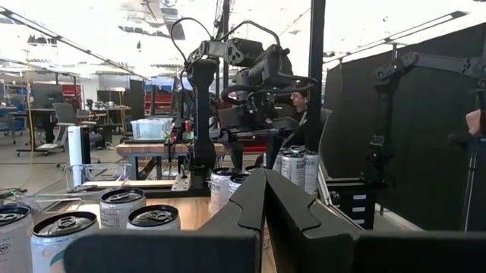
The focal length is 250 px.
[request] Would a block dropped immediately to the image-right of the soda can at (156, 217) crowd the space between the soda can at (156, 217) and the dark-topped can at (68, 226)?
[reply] no
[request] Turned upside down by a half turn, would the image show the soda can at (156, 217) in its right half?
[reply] yes
